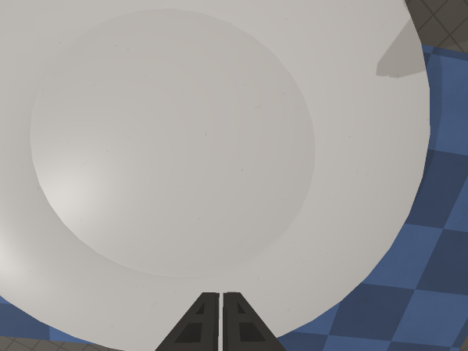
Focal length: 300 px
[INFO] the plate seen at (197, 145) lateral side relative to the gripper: left
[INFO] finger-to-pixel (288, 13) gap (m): 0.12
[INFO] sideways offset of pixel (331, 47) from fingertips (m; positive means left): -0.05
